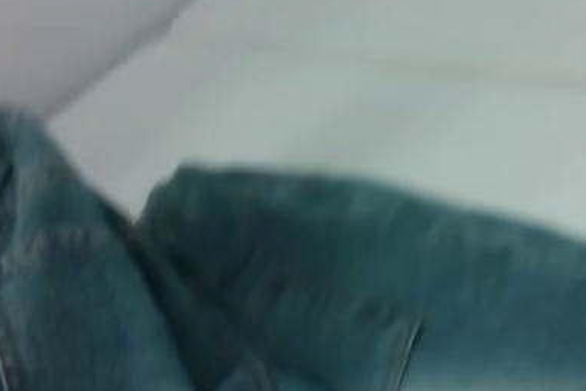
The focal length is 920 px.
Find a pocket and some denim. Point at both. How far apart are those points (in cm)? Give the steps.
Pocket: at (345, 341), depth: about 43.3 cm
Denim: at (287, 365), depth: about 43.6 cm
Offset in the image plane: about 3.0 cm
Depth offset = 43.6 - 43.3 = 0.3 cm
Straight-line distance = sqrt(offset in the image plane^2 + depth offset^2) = sqrt(3.0^2 + 0.3^2) = 3.0 cm
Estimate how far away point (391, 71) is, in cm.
65.0
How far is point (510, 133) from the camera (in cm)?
52.6
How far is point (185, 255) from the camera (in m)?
0.52
